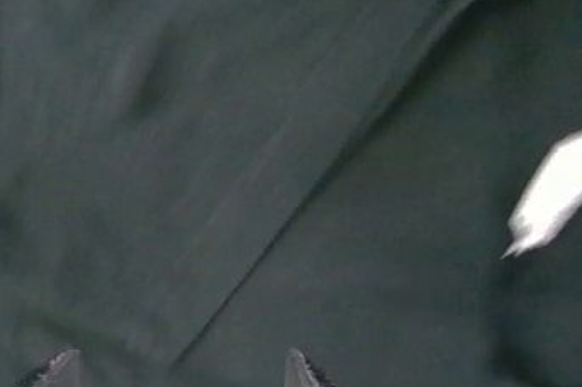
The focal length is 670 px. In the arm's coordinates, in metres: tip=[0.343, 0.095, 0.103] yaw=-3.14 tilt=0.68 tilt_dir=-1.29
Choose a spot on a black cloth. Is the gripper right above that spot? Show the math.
Black cloth: pixel (177, 131)
Where the gripper would land: (247, 280)
Offset right in the image ≈ -0.026 m
Offset up in the image ≈ 0.051 m
Image right, in the arm's axes = (cos(yaw), sin(yaw)) = (cos(-3.14), sin(-3.14)) = (-1.000, -0.002)
Image up, in the arm's axes = (-sin(yaw), cos(yaw)) = (0.002, -1.000)
Move = offset right · image right + offset up · image up = -0.026 · (-1.000, -0.002) + 0.051 · (0.002, -1.000) = (0.026, -0.051) m
Goal = tip + move = (0.343, 0.095) + (0.026, -0.051) = (0.369, 0.044) m
Distance to move = √(0.026² + (-0.051)²) = 0.057 m
Lined up (within 0.02 m)? 0.057 ≥ 0.02, so no
